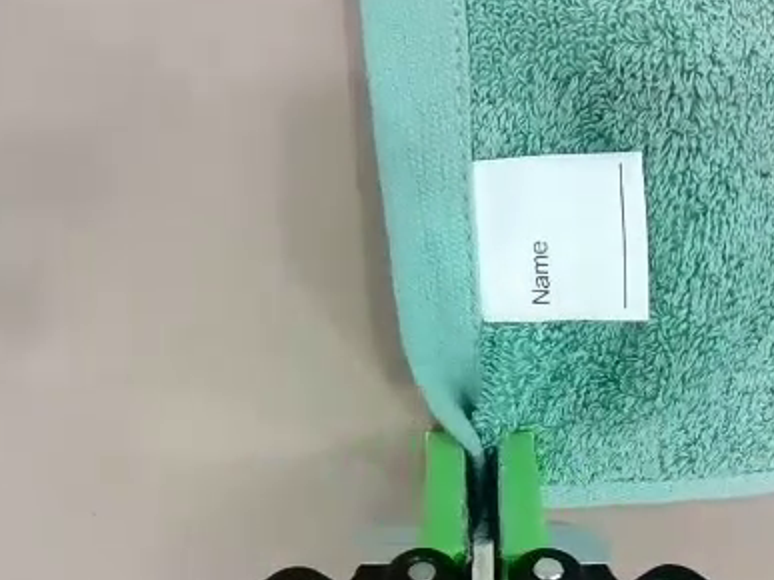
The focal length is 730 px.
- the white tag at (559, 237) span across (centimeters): 3
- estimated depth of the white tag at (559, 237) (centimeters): 14
